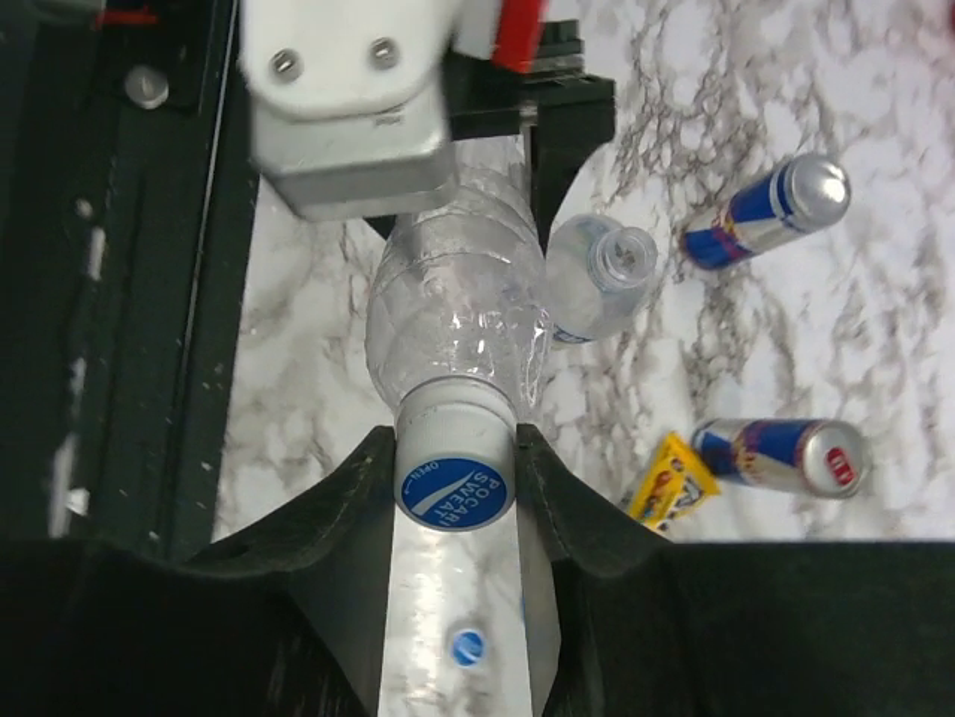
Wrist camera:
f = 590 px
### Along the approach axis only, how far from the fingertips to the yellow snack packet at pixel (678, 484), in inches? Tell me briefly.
Something like 5.5 inches.

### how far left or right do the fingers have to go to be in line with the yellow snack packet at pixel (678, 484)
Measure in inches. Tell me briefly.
6.4 inches to the right to line up with the yellow snack packet at pixel (678, 484).

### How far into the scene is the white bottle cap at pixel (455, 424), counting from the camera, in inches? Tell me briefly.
5.3 inches, roughly.

